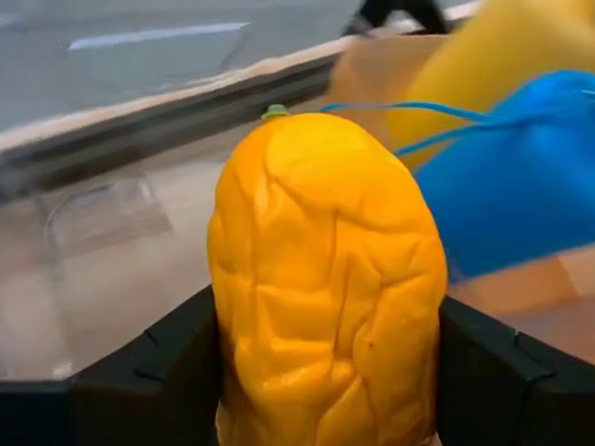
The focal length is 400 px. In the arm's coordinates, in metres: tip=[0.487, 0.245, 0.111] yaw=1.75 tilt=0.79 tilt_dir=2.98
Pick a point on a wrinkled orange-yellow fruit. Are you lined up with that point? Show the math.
Wrinkled orange-yellow fruit: at (324, 273)
Going straight down, the gripper lands at: (320, 296)
Error right in the image ~ -0.013 m
Error up in the image ~ -0.004 m
Image right, in the arm's axes = (cos(yaw), sin(yaw)) = (cos(1.75), sin(1.75)) = (-0.178, 0.984)
Image up, in the arm's axes = (-sin(yaw), cos(yaw)) = (-0.984, -0.178)
Move = error right * image right + error up * image up = -0.013 * (-0.178, 0.984) + (-0.004) * (-0.984, -0.178) = (0.006, -0.012) m
Goal = tip + move = (0.487, 0.245) + (0.006, -0.012) = (0.493, 0.233) m
Length of the move = sqrt(0.006**2 + (-0.012)**2) = 0.013 m
Lined up (within 0.02 m)? 0.013 < 0.02, so yes
